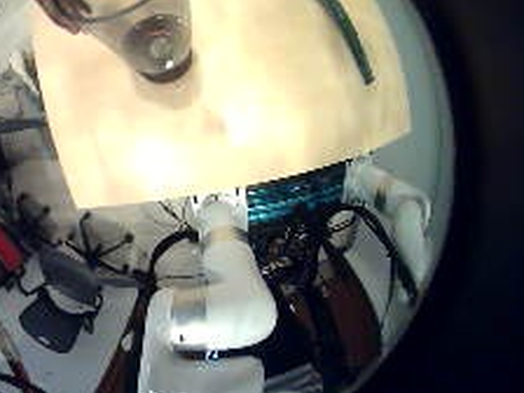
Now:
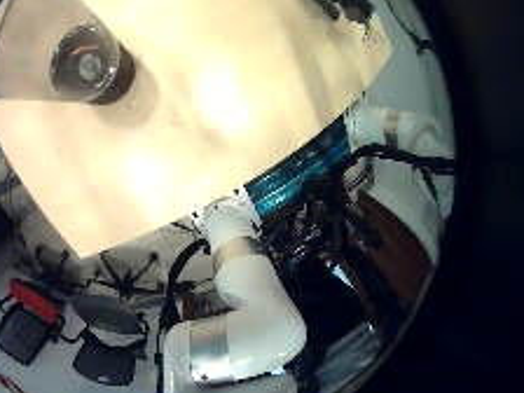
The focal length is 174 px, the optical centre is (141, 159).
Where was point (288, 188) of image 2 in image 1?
[278, 208]
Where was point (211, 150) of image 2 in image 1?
[227, 149]
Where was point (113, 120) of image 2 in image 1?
[153, 97]
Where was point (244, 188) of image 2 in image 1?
[244, 189]
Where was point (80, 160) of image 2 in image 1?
[112, 119]
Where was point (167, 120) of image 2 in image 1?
[198, 113]
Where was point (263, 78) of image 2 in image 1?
[288, 107]
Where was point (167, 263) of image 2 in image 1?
[140, 247]
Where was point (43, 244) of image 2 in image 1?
[27, 193]
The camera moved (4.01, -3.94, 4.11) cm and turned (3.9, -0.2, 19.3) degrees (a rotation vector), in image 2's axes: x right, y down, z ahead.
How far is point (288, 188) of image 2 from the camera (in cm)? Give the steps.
Match in image 1: (278, 208)
Lens distortion: too large to triangulate
Depth by eye ≈ 33.5 cm
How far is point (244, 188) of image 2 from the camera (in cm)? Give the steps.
Match in image 1: (244, 189)
Lens distortion: too large to triangulate
Depth by eye ≈ 34.0 cm
